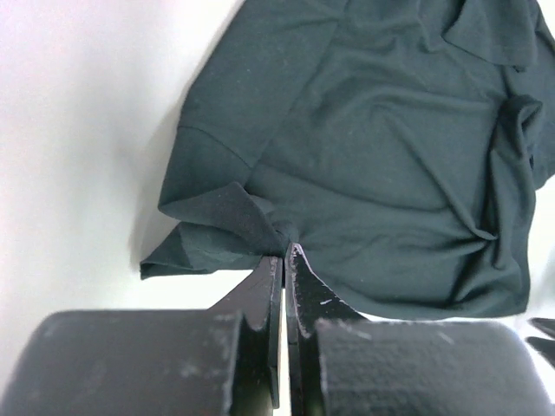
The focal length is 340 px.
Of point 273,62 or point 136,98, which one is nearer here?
point 136,98

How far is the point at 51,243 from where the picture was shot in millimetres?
239

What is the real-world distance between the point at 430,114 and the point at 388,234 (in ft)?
0.470

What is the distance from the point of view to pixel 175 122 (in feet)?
0.869

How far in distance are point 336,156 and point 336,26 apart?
0.120 m

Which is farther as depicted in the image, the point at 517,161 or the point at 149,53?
the point at 517,161

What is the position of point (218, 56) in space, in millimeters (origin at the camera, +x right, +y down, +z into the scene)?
(-49, -118, 263)

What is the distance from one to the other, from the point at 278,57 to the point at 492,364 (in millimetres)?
286

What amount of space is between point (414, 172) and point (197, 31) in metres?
0.263

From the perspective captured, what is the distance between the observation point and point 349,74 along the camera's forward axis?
0.327 meters

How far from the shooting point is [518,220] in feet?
1.436

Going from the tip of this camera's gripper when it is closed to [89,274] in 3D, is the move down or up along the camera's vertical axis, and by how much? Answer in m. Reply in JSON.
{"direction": "down", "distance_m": 0.030}

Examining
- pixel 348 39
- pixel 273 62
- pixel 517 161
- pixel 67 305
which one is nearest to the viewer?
pixel 67 305

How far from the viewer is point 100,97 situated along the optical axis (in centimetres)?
24.1

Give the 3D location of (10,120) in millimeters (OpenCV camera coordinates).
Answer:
(-179, -58, 220)

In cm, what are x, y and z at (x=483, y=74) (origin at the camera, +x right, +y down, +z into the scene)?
(24.5, -16.3, 40.7)

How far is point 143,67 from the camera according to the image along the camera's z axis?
9.84 inches

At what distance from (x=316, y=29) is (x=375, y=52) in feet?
0.233

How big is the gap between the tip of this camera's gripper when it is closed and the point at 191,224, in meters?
0.108

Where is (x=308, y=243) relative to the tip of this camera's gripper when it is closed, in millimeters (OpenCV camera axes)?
(25, 15, 180)

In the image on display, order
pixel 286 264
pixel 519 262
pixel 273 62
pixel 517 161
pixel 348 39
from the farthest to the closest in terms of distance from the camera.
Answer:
pixel 519 262, pixel 517 161, pixel 348 39, pixel 273 62, pixel 286 264

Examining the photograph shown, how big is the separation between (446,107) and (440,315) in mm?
249

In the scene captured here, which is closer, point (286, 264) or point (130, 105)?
point (286, 264)

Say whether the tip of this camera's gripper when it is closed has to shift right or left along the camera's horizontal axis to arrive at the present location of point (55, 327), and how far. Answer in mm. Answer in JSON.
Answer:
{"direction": "left", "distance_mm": 24}

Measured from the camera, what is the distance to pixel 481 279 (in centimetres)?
43.6

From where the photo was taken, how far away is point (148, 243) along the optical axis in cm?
26.8

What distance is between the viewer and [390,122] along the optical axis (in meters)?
0.356
